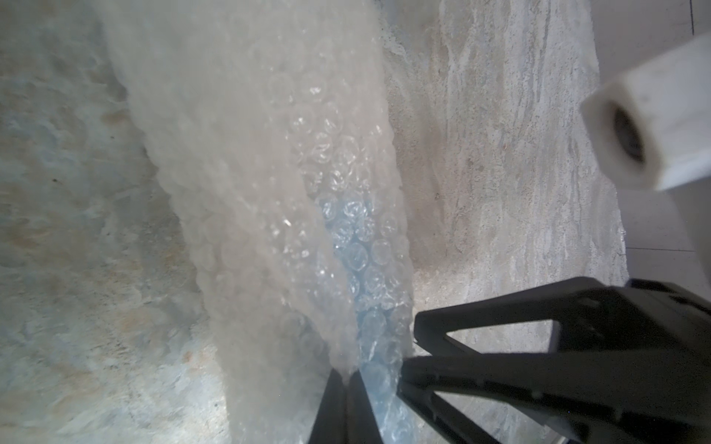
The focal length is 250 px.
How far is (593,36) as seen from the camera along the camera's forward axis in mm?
256

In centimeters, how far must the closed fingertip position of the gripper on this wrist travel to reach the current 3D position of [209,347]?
7.4

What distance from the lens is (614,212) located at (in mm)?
294

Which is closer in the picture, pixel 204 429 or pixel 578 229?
pixel 204 429

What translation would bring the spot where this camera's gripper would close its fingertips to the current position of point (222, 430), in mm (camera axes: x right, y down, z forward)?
(-65, 47, 31)

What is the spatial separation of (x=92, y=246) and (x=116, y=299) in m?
0.023

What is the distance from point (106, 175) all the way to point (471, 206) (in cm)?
21.6

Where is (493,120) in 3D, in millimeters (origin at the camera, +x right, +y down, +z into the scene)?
(116, -81, 199)

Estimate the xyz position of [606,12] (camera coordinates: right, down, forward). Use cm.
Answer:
(27.2, -21.3, 26.2)

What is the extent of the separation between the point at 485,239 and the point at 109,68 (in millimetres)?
242

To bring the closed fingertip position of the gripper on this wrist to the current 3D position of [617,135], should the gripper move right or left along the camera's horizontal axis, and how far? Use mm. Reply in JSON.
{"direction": "right", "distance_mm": 73}

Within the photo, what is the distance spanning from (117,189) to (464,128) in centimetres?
21.0

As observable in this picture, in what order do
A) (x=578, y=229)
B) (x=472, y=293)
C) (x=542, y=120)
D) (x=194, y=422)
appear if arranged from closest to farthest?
(x=194, y=422)
(x=472, y=293)
(x=542, y=120)
(x=578, y=229)

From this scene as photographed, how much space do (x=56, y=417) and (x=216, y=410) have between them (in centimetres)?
6.0

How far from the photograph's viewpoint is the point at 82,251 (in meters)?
0.102

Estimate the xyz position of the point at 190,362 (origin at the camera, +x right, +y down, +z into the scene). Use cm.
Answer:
(-7.6, 6.1, 11.9)

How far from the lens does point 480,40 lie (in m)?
0.190

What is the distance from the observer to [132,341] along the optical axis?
11.0cm

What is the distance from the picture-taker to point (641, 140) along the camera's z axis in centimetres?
6.3

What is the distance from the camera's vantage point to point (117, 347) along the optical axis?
10.8cm

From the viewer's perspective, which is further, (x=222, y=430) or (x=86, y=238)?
(x=222, y=430)

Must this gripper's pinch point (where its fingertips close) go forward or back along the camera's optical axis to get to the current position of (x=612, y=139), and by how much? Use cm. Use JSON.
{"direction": "back", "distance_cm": 2.6}

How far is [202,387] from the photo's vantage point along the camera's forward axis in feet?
0.400

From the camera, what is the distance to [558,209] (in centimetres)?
24.3

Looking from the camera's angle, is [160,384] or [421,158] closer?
[160,384]

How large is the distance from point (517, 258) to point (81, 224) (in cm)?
28.6

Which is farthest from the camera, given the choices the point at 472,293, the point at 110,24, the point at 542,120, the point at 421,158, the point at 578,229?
the point at 578,229
